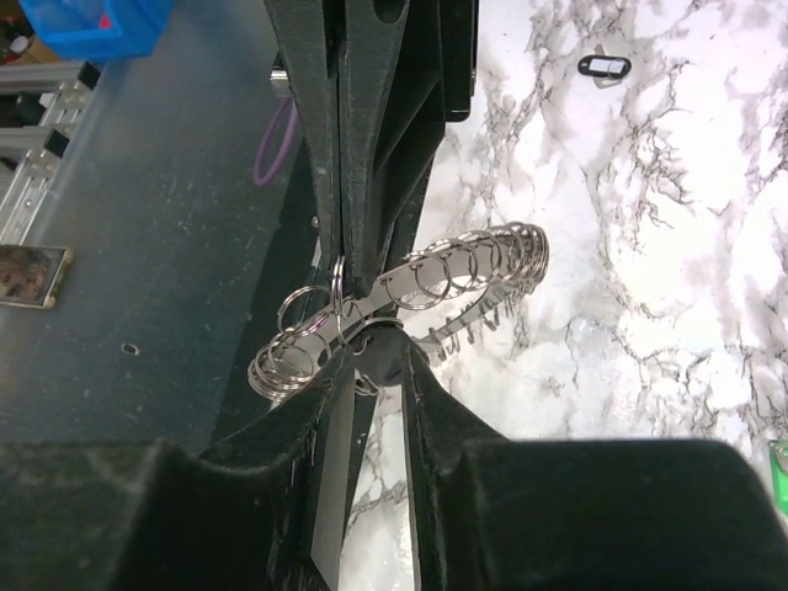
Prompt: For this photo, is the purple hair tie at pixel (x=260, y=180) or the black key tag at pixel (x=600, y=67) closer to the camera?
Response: The black key tag.

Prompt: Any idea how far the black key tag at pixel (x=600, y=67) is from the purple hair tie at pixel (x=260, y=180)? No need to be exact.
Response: Around 369mm.

